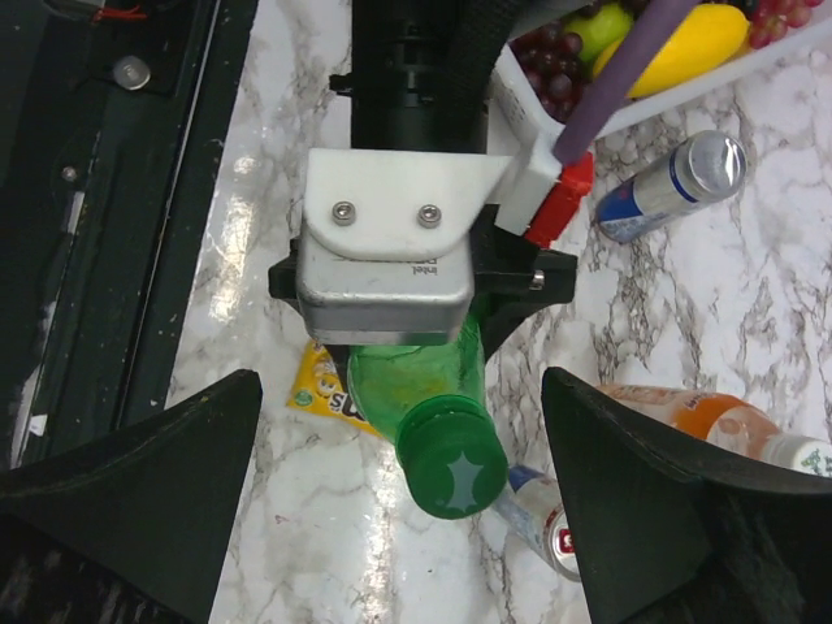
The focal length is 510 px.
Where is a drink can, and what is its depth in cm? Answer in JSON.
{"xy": [703, 172], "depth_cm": 35.8}
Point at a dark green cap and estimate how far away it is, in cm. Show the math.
Position in the image: (451, 458)
Opposite edges: (431, 399), (472, 514)
Size in the image = √((472 - 431)² + (514 - 399)²) = 122 px
Actual size ≈ 3.5 cm
Depth = focal length × actual size / size in the image = 510 × 3.5 / 122 = 14.6 cm
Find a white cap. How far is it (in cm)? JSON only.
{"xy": [789, 451], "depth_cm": 25.3}
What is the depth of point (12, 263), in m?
0.407
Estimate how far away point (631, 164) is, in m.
0.504
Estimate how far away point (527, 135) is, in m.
0.457
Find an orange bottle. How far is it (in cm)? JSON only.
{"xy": [720, 419], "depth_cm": 29.3}
